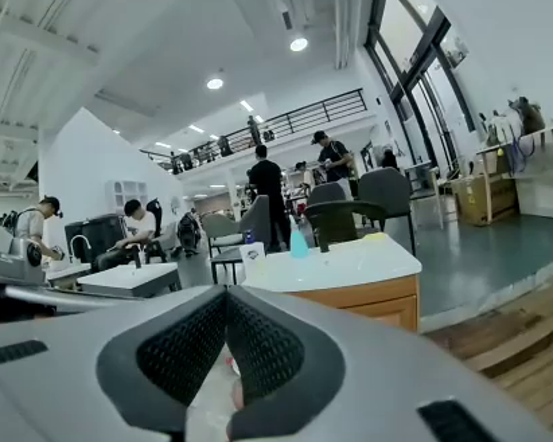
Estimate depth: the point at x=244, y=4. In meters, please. 3.11
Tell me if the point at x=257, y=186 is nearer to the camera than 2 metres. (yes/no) No
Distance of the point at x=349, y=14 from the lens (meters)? 3.37
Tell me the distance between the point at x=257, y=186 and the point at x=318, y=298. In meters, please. 2.33
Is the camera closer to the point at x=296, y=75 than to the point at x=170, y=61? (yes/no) No
